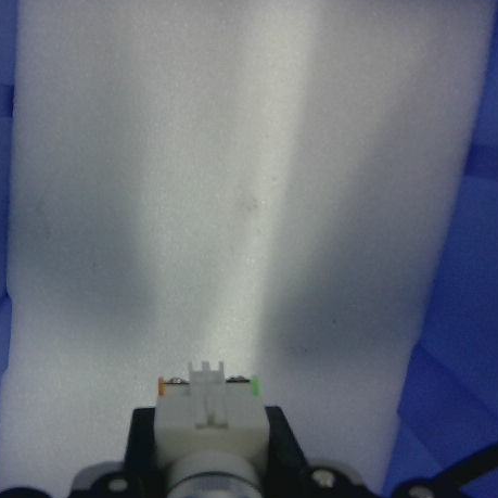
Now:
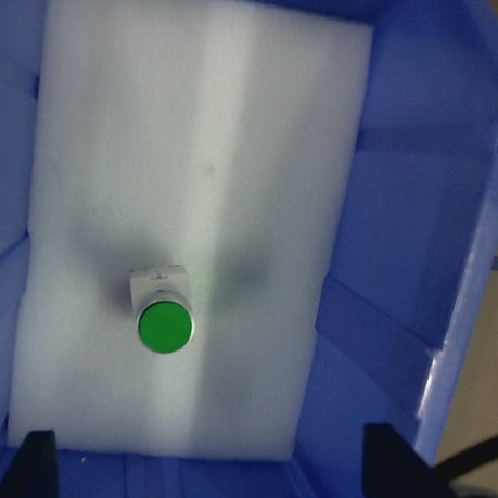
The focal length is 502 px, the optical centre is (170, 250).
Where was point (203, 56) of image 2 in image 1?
[244, 49]
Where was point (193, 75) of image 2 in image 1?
[230, 76]
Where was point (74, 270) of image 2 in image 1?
[71, 341]
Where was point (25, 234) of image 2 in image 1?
[4, 297]
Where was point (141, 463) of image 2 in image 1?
out of view
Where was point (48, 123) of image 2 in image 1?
[28, 149]
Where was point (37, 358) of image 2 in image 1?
[27, 450]
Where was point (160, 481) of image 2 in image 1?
out of view
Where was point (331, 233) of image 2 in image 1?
[423, 290]
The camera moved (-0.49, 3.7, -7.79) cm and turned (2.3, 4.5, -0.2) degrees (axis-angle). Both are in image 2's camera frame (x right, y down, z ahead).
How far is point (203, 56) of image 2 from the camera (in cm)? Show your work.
In image 1: (244, 49)
Lens distortion: small
Corrected for the turn = (244, 49) rotated by (-2.3, -4.5, 0.2) degrees = (204, 74)
Disparity in y = 74 - 56 = 18 px
Pixels from centre = 74 - 250 = -176 px
Depth = (focal length * move down - pixels from centre * move ahead) / disparity = (502 * 3.7 - (-176) * (-7.79)) / 18 = (1857.4 - 1371.04) / 18 = 486.36 / 18 = 27.0 cm
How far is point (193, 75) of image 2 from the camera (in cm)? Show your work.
In image 1: (230, 76)
Lens distortion: small
Corrected for the turn = (230, 76) rotated by (-2.3, -4.5, 0.2) degrees = (190, 99)
Disparity in y = 99 - 75 = 24 px
Pixels from centre = 99 - 250 = -151 px
Depth = (focal length * move down - pixels from centre * move ahead) / disparity = (502 * 3.7 - (-151) * (-7.79)) / 24 = (1857.4 - 1176.29) / 24 = 681.11 / 24 = 28.4 cm
